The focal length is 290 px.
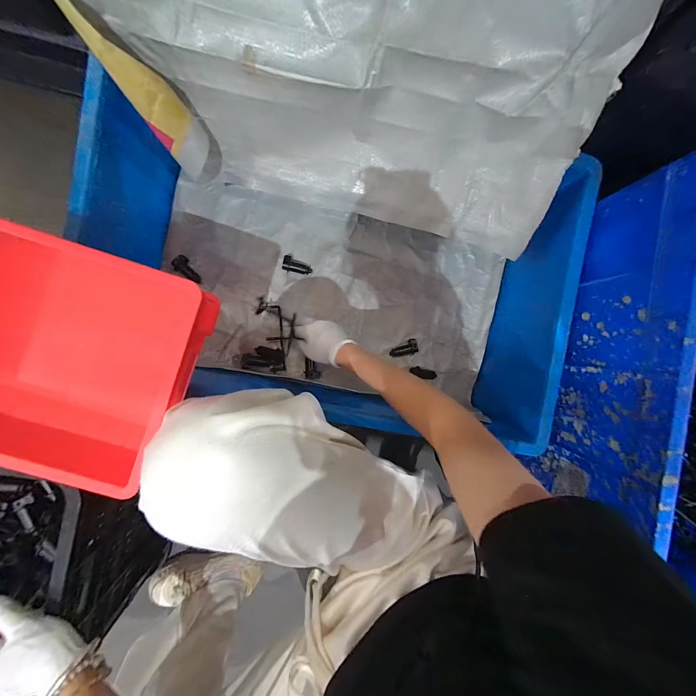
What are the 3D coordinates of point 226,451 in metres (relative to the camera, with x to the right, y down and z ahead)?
(-0.090, 0.077, 0.217)

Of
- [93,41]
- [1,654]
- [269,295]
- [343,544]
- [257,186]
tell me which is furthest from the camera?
[269,295]

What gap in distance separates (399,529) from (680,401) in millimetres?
345

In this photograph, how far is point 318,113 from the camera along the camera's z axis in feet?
1.458

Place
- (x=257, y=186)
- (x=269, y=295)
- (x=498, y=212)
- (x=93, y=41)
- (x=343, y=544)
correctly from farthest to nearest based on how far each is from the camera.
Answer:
1. (x=269, y=295)
2. (x=257, y=186)
3. (x=498, y=212)
4. (x=93, y=41)
5. (x=343, y=544)

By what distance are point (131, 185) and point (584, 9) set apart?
0.672m

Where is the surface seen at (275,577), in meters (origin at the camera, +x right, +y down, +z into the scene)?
(-0.164, 0.521, 0.664)

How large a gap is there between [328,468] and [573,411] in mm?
444

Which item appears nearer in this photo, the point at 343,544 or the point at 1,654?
the point at 343,544

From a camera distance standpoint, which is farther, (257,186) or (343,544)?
(257,186)

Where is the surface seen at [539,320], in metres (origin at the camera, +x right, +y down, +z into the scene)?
(0.340, -0.049, 0.519)

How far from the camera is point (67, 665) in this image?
314mm

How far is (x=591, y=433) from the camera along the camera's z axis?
44.7 centimetres

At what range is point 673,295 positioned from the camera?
1.158 feet

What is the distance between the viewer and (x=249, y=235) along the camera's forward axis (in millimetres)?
633

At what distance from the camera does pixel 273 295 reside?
2.082 ft

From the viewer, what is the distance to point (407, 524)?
32.9 centimetres

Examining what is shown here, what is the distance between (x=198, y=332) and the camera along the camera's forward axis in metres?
0.371

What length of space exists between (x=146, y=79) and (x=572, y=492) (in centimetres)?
84.7

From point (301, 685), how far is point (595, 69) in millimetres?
808

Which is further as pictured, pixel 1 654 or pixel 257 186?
pixel 257 186

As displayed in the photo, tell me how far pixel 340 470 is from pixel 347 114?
19.56 inches

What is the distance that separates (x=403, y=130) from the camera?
0.457 m
